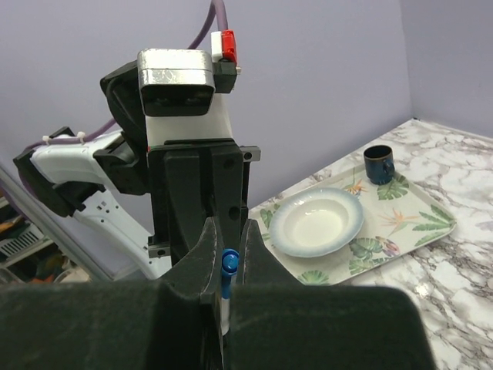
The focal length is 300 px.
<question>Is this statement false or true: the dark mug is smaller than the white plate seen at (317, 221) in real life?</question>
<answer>true</answer>
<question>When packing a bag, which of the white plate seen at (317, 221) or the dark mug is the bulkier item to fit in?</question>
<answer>the white plate</answer>
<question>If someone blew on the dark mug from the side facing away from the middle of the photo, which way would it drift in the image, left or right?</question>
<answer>left</answer>
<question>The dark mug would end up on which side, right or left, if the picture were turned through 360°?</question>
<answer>right</answer>
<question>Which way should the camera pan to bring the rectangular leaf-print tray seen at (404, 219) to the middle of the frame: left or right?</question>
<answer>right</answer>
